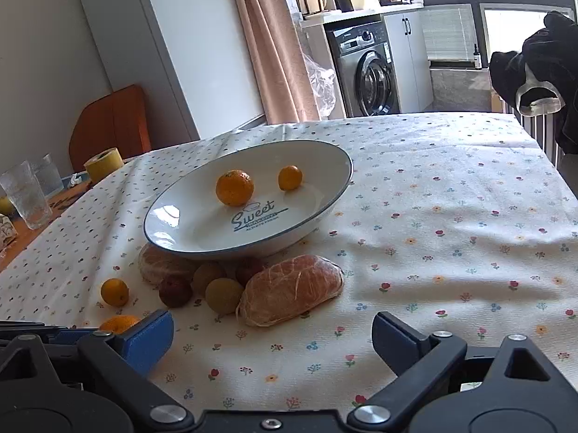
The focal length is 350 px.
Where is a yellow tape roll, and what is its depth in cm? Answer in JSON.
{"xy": [106, 162], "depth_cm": 64.0}
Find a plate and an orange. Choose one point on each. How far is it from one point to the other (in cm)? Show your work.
Plate: pixel (187, 220), depth ≈ 36.2 cm
Orange: pixel (233, 189), depth ≈ 35.8 cm
Offset across the image ≈ 6.0 cm
Depth offset = 36.2 - 35.8 = 0.4 cm
Straight-line distance = sqrt(offset across the image^2 + depth offset^2) = sqrt(6.0^2 + 0.4^2) = 6.0 cm
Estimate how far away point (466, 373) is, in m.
0.075
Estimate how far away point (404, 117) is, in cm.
48.9
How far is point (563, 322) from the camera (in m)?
0.146
